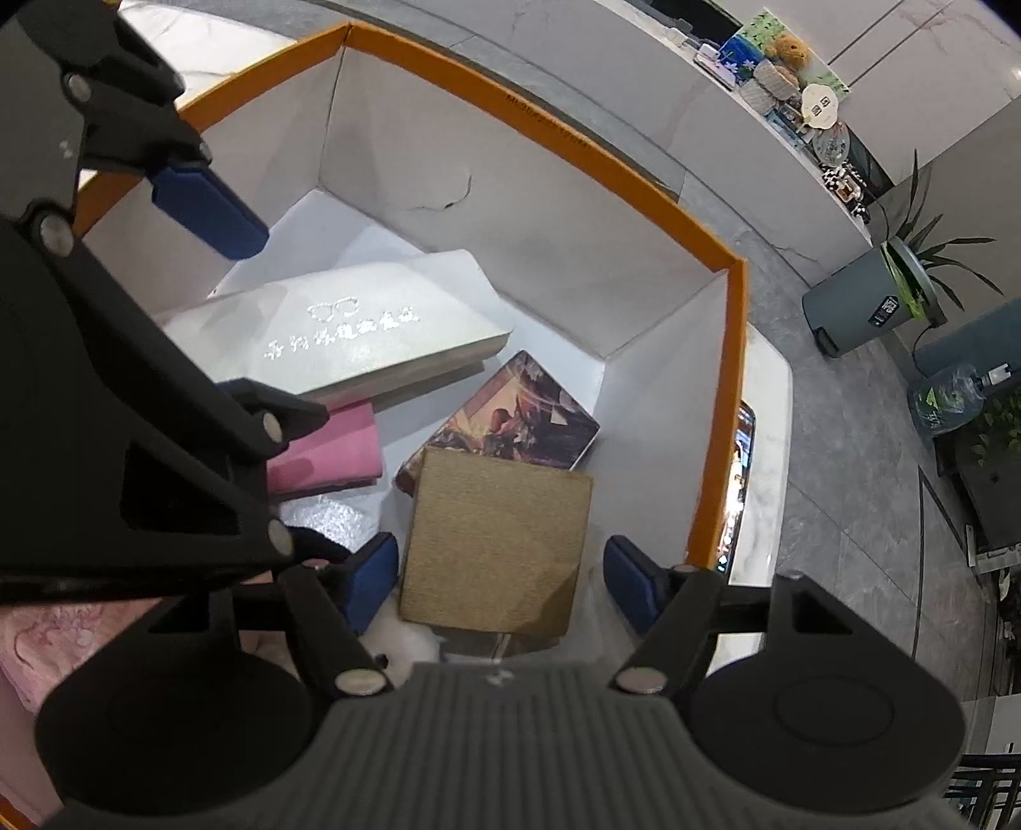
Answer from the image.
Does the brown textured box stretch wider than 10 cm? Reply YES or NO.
NO
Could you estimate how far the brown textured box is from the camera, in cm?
About 13.1 cm.
